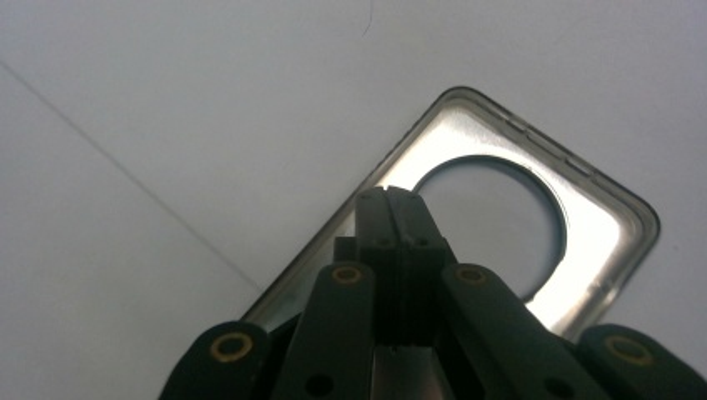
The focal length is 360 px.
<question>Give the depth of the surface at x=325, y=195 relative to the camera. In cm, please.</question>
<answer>13cm</answer>
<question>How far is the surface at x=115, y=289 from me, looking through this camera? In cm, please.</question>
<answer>13cm</answer>
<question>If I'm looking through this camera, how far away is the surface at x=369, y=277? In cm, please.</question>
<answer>7cm</answer>
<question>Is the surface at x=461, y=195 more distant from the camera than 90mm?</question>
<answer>yes</answer>
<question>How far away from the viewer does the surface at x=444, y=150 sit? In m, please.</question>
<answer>0.13m</answer>
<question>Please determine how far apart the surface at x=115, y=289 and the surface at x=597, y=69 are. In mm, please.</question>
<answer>197mm</answer>
